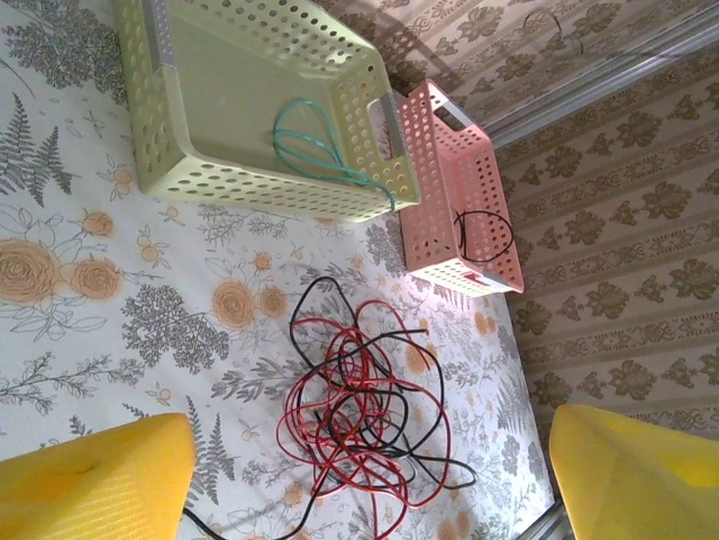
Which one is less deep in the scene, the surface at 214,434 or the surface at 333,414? Looks like the surface at 214,434.
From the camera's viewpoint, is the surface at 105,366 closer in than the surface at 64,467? no
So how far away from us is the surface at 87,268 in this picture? The camera is 28.5 centimetres from the surface at 87,268.
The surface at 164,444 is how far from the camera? Roughly 8.4 centimetres from the viewpoint.
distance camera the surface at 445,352 Roughly 60.4 centimetres.
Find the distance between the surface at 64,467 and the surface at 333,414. 32.8 centimetres
